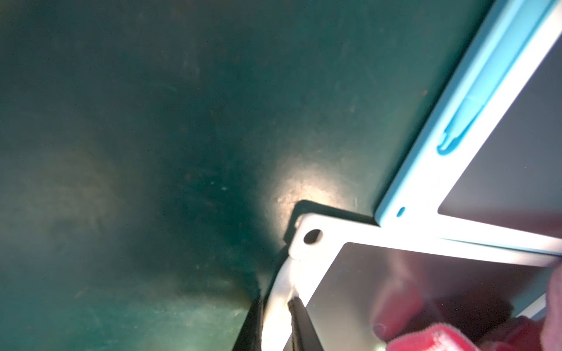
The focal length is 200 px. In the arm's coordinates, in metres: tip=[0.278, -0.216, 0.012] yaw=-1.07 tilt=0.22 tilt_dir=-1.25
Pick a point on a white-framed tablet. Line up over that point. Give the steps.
White-framed tablet: at (325, 235)
Spot straight below the gripper: (279, 287)
Offset right in the picture ≈ 0.019 m
Offset up in the picture ≈ 0.032 m
Picture right, in the arm's axes = (cos(yaw), sin(yaw)) = (cos(-1.07), sin(-1.07)) = (0.480, -0.877)
Picture up, in the arm's axes = (-sin(yaw), cos(yaw)) = (0.877, 0.480)
Move = offset right × picture right + offset up × picture up = 0.019 × (0.480, -0.877) + 0.032 × (0.877, 0.480) = (0.037, -0.001) m
Goal = tip + move = (0.278, -0.216) + (0.037, -0.001) = (0.315, -0.217) m
Length of the move = √(0.037² + (-0.001)²) = 0.037 m
Lined up already (within 0.02 m)? 0.037 ≥ 0.02, so no
